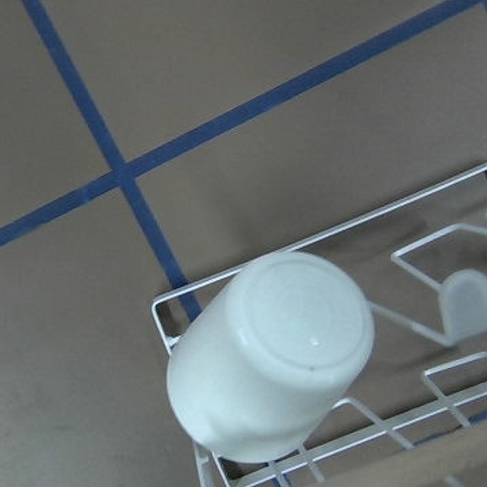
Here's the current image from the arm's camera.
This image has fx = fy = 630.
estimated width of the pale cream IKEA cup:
60 millimeters
